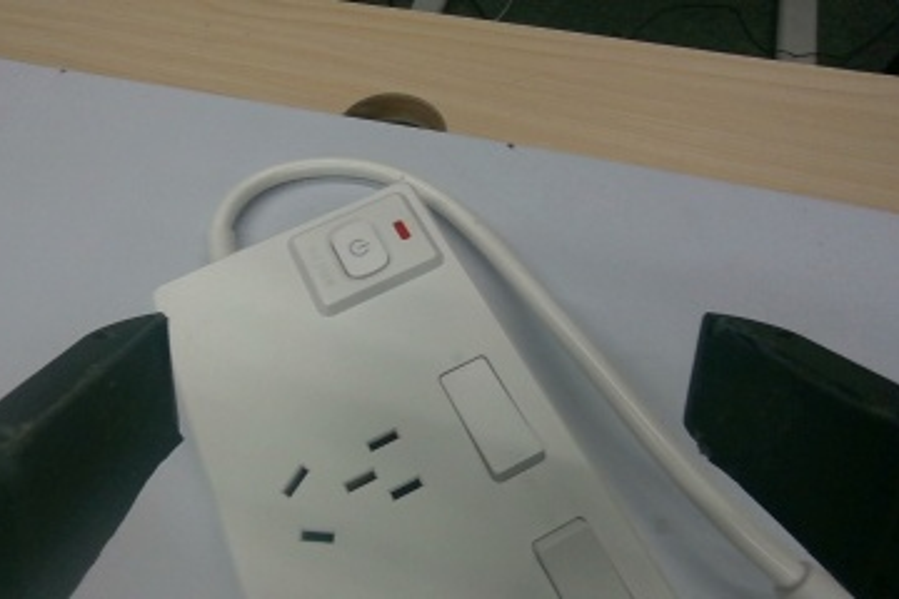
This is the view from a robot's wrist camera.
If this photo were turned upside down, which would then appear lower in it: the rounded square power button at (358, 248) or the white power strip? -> the rounded square power button
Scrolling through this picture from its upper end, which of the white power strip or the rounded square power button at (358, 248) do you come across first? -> the rounded square power button
